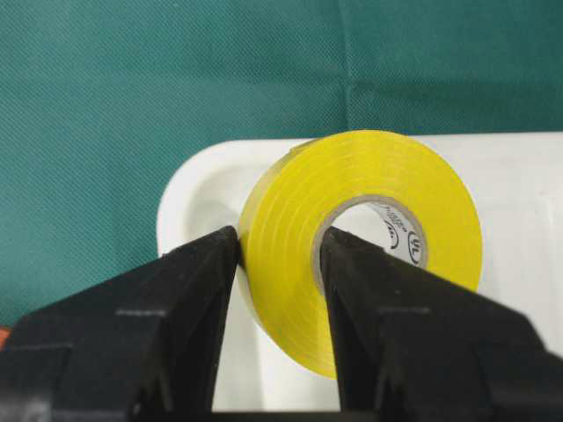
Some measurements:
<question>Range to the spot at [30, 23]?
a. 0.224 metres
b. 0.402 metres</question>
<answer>a.</answer>
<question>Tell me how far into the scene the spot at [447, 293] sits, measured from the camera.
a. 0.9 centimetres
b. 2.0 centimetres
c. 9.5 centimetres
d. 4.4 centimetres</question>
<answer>c.</answer>
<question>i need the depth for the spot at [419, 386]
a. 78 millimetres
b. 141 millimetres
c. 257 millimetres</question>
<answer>a.</answer>
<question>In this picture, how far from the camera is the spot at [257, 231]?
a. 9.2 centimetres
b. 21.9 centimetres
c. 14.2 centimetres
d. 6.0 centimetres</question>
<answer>c.</answer>
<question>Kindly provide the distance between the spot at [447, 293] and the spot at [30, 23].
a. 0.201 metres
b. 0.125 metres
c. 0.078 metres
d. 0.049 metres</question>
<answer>a.</answer>
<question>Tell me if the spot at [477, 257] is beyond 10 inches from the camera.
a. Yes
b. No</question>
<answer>b.</answer>
